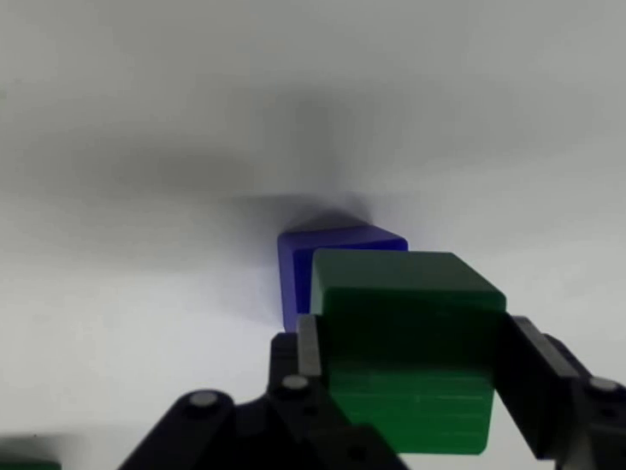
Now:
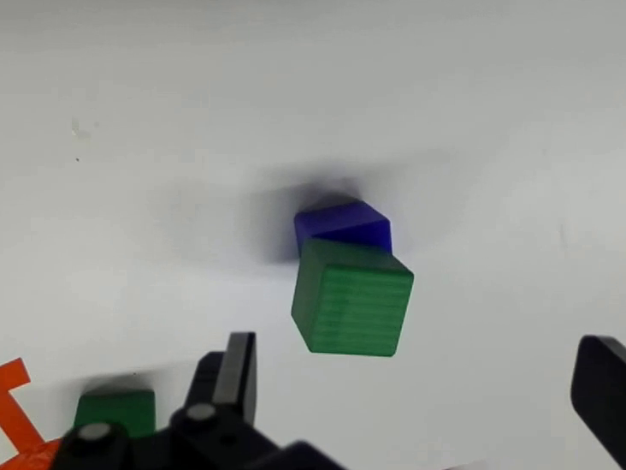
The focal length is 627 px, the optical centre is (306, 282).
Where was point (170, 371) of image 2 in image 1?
[88, 437]
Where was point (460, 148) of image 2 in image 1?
[507, 168]
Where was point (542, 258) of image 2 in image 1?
[609, 330]
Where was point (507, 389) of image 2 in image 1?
out of view
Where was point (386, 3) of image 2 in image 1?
out of view
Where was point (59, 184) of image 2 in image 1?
out of view
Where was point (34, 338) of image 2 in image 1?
out of view
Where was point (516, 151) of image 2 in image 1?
[580, 181]
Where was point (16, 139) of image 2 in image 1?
out of view
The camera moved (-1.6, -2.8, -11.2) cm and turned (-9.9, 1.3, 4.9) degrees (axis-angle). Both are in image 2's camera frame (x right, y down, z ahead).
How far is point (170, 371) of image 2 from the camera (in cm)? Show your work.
In image 1: (88, 437)
Lens distortion: small
Without the rotation = (88, 437) rotated by (9.9, -1.3, -4.9) degrees = (88, 345)
Disparity in x = 88 - 170 = -82 px
Pixels from centre = 88 - 306 = -218 px
Depth = (focal length * move right - pixels from centre * move ahead) / disparity = (627 * (-1.6) - (-218) * (-11.2)) / (-82) = (-1003.2 - 2441.6) / (-82) = -3444.8 / (-82) = 42.0 cm
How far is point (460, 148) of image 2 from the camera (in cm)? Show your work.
In image 1: (507, 168)
Lens distortion: small
Without the rotation = (507, 168) rotated by (9.9, -1.3, -4.9) degrees = (485, 35)
Disparity in y = 35 - 148 = -113 px
Pixels from centre = 35 - 282 = -247 px
Depth = (focal length * move down - pixels from centre * move ahead) / disparity = (627 * (-2.8) - (-247) * (-11.2)) / (-113) = (-1755.6 - 2766.4) / (-113) = -4522 / (-113) = 40.0 cm
